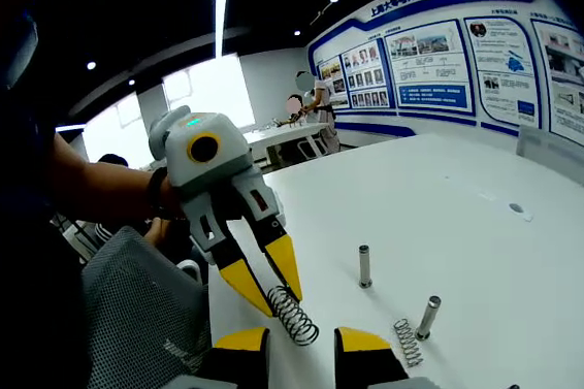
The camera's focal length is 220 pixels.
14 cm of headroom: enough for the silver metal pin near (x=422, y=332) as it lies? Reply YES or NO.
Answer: YES
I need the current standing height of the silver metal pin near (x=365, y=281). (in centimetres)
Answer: 5.7 cm
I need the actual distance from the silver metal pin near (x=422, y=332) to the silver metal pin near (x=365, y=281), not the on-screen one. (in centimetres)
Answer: 9.6 cm
